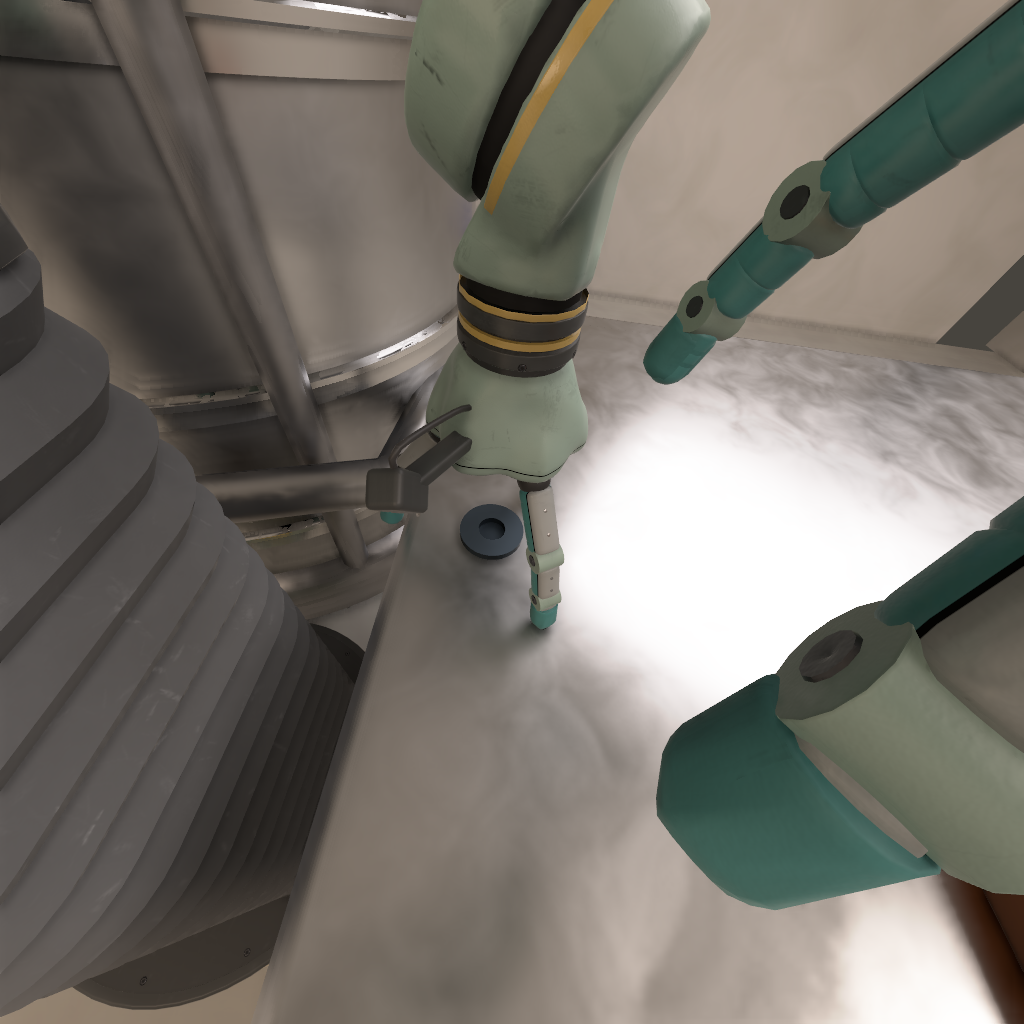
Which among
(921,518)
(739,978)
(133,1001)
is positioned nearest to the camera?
(739,978)

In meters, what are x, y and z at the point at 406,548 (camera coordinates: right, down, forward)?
(-0.083, 0.029, 0.307)

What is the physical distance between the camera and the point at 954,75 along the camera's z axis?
75 mm

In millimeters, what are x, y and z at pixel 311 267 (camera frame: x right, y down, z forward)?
(-292, -356, 568)

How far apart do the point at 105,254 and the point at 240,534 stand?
42.1 cm

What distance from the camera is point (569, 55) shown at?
3.80 inches

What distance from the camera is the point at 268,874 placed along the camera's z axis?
43.8 cm

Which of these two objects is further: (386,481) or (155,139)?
(155,139)

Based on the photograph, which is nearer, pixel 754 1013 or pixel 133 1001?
pixel 754 1013

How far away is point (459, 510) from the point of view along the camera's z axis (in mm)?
334

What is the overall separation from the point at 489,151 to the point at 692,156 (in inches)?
113.32

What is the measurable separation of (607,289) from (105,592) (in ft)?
9.978

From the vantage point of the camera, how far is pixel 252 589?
335 mm

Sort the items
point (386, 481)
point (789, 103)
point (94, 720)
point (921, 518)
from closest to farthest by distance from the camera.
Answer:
point (386, 481), point (94, 720), point (921, 518), point (789, 103)

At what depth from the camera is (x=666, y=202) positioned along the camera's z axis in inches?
89.72

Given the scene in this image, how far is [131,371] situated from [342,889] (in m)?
0.701

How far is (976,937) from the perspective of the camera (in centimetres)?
19.9

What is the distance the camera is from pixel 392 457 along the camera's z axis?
157mm

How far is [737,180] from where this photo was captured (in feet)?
7.155

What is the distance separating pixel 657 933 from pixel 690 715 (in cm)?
10.6

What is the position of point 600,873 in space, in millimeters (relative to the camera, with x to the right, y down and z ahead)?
(45, 184, 199)

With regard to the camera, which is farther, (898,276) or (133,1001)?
(898,276)

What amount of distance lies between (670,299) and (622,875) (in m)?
3.156
